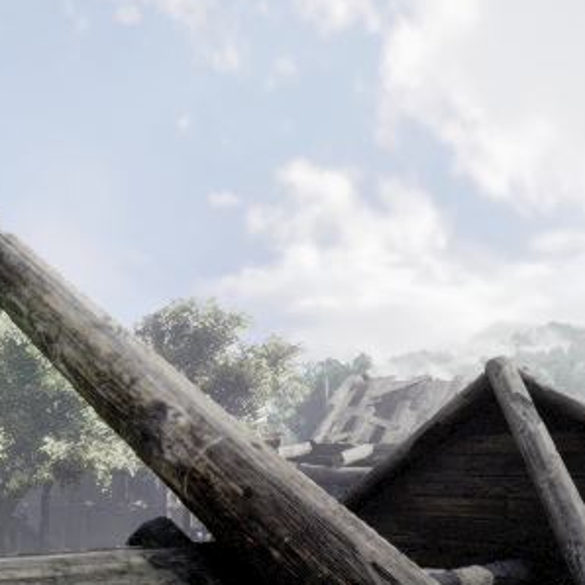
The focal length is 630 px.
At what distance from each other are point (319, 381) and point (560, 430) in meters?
32.8

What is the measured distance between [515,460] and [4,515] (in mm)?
17622

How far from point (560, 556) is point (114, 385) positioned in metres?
9.62

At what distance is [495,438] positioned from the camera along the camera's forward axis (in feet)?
37.3

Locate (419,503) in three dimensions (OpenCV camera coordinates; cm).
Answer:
(219, 391, 1190)

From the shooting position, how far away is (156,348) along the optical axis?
29247 millimetres

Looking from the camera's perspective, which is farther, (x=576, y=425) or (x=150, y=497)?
(x=150, y=497)

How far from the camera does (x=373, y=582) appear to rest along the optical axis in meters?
2.02

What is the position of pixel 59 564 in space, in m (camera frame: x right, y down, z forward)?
(-0.78, 0.92, 1.95)

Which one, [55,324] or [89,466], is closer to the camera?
[55,324]

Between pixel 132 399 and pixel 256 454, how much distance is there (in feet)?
2.29

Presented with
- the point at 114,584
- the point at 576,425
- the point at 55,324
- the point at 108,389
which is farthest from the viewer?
the point at 576,425

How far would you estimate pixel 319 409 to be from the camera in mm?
42512

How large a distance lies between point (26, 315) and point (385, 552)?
8.01 ft

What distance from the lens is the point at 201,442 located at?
2530 mm

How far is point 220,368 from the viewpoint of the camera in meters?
26.0

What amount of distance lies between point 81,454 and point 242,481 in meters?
19.1

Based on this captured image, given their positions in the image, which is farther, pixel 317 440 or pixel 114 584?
pixel 317 440

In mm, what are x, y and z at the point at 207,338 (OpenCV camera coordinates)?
(-4118, 2240, 28757)

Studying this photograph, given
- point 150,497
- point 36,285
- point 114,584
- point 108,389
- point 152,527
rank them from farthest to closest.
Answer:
point 150,497, point 36,285, point 108,389, point 152,527, point 114,584

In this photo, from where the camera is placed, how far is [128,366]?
2.96m

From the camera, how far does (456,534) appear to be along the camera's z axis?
1137cm

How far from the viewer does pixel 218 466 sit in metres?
2.43
